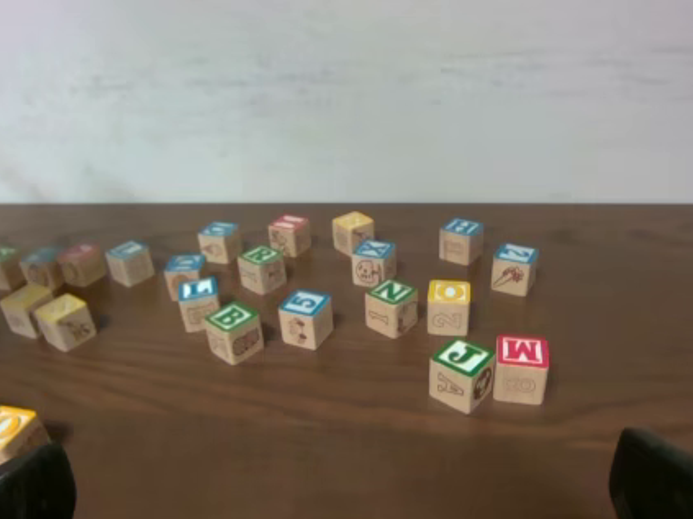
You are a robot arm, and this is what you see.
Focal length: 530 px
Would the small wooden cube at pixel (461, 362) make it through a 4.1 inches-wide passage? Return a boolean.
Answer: True
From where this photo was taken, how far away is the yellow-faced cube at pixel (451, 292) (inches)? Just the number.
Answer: 15.5
